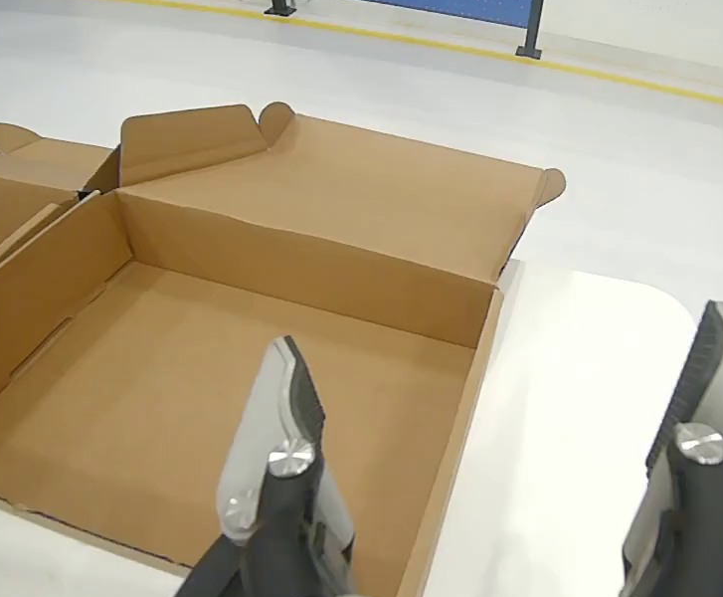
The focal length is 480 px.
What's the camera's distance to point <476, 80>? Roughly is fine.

Roughly 96 inches from the viewpoint.

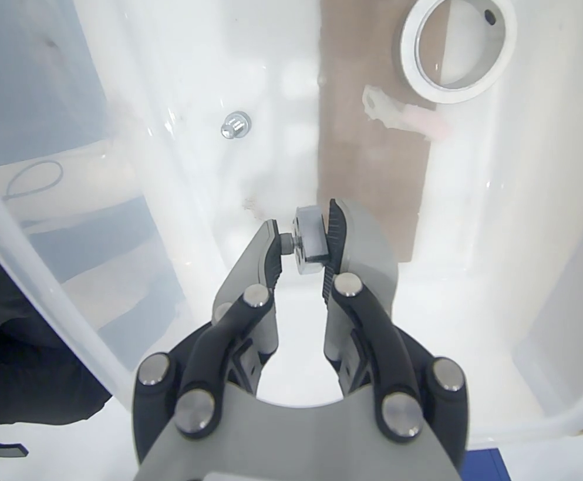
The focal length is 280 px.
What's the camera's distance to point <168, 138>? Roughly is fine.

Roughly 6 inches from the viewpoint.

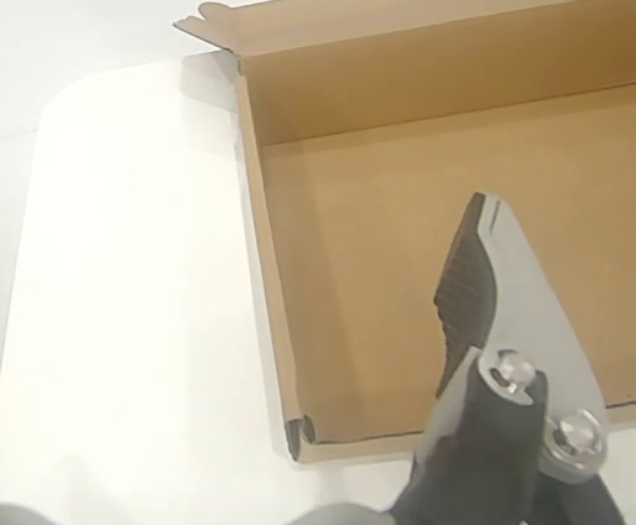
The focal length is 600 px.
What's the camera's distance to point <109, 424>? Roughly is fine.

Roughly 13 inches from the viewpoint.

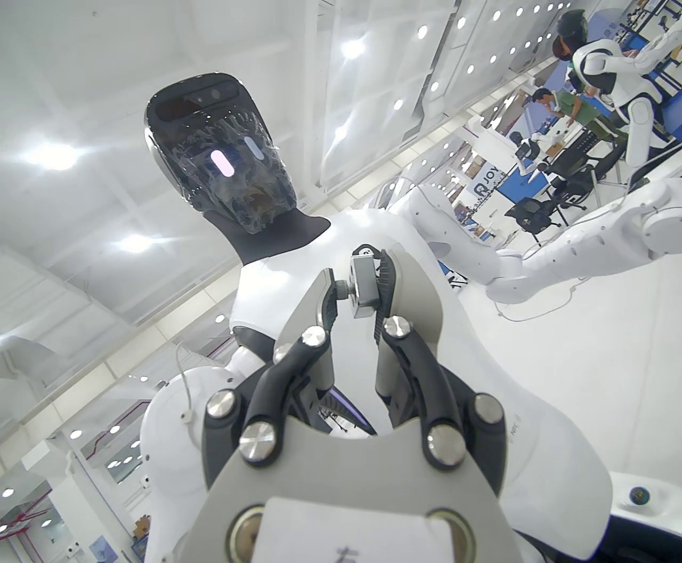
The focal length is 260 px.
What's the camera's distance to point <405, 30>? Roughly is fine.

Roughly 140 inches from the viewpoint.

